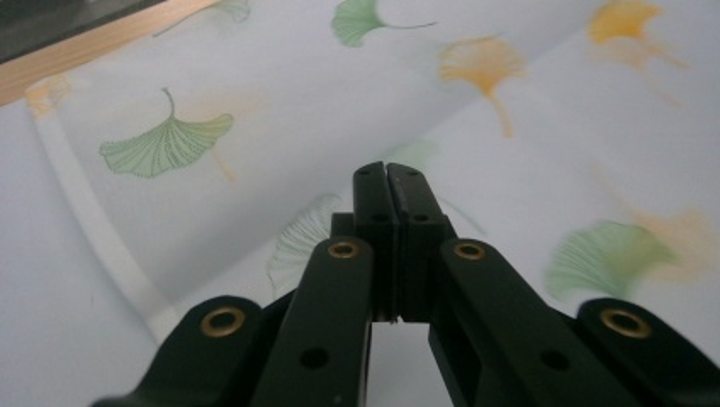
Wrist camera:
Prompt: Which one is more in the foreground, pixel (506, 31) or pixel (192, 385)?
(A) pixel (506, 31) (B) pixel (192, 385)
Response: B

Prompt: Tell me the distance from the camera to pixel (73, 380).
(A) 7.3 inches (B) 3.7 inches (C) 5.2 inches
Response: C

Prompt: What's the camera's distance to pixel (605, 61)?
(A) 2.1 inches (B) 8.1 inches (C) 5.2 inches (D) 3.3 inches
Response: B

Prompt: Is pixel (678, 384) nearer the camera than pixel (56, 284) is?
(A) No (B) Yes
Response: B

Prompt: Tell me if pixel (211, 321) is nearer to the camera than 1 inch.
(A) No (B) Yes
Response: A

